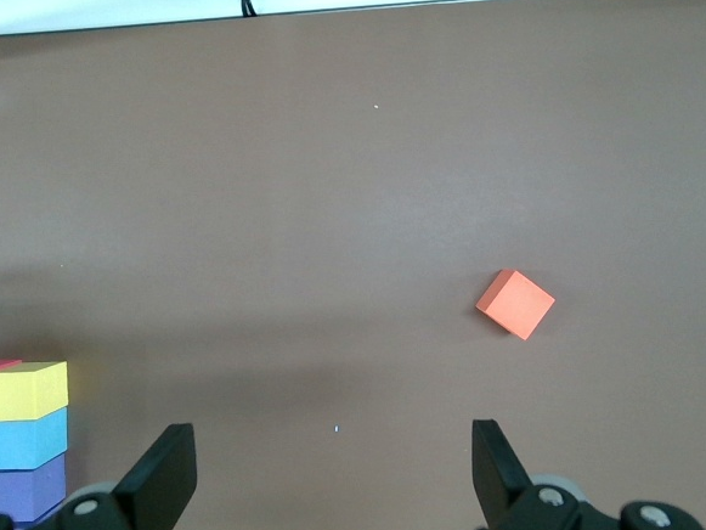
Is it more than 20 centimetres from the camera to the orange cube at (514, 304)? yes
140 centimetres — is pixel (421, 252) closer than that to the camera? yes
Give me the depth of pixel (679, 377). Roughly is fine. roughly 60 centimetres
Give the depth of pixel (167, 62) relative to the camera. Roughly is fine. roughly 64 centimetres
